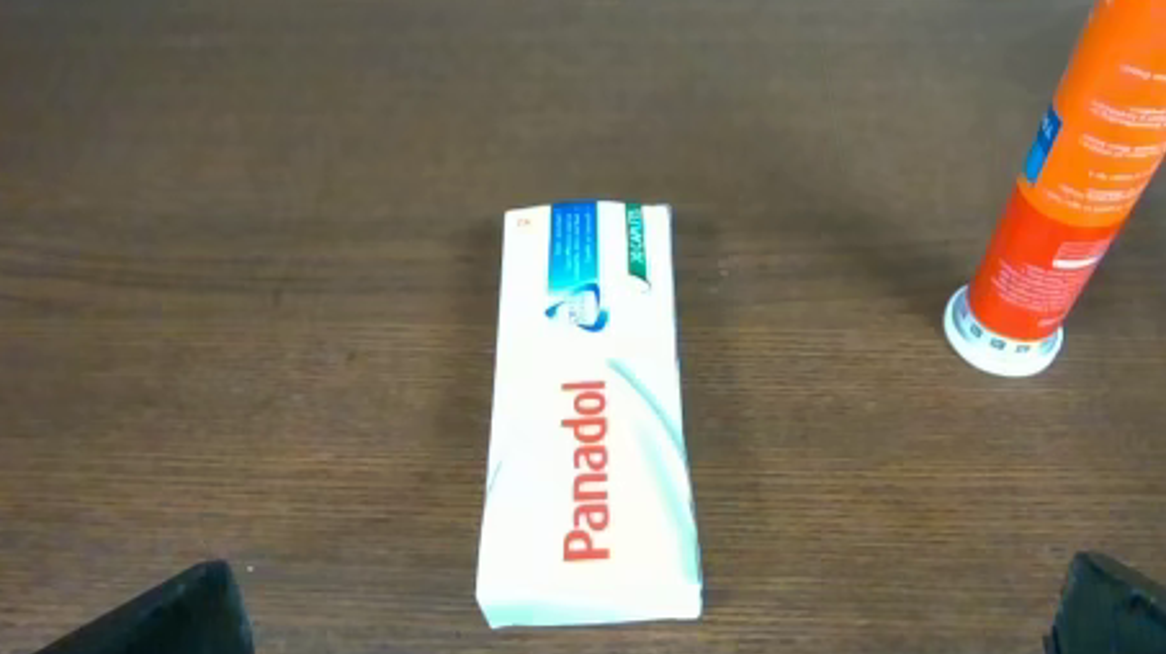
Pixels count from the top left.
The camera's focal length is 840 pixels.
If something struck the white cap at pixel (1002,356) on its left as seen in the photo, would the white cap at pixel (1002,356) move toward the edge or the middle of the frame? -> the edge
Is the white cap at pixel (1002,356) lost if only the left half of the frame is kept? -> yes
